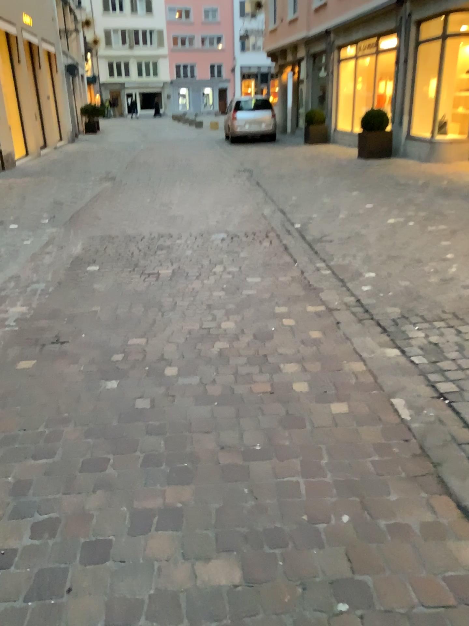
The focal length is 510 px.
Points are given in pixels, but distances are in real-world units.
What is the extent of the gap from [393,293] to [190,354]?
66.9 inches

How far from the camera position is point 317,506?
1750 mm

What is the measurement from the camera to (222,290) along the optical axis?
3.92 m

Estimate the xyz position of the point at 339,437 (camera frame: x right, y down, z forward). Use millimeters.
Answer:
(440, 545, 2133)

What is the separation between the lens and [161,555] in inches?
61.6

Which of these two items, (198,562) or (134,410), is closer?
(198,562)

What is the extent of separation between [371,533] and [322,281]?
104 inches

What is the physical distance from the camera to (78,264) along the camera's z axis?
4.75 meters

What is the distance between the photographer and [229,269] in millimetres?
4461

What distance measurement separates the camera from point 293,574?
4.91 feet

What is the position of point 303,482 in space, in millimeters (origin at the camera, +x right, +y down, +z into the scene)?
(252, 638, 1871)

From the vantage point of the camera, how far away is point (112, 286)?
4117 mm

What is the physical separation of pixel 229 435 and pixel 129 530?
2.03 ft

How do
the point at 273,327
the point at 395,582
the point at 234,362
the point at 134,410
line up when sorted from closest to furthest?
1. the point at 395,582
2. the point at 134,410
3. the point at 234,362
4. the point at 273,327

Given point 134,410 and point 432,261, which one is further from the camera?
point 432,261

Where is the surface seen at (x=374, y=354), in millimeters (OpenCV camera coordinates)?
(781, 270, 2867)

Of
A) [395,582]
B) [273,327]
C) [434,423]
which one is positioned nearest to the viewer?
[395,582]

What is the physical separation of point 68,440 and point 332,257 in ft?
10.6

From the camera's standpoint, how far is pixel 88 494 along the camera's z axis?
6.03 ft

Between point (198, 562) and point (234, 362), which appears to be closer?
point (198, 562)

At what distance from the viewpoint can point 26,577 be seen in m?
1.51

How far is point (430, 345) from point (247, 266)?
1.97 meters

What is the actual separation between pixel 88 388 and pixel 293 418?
40.6 inches
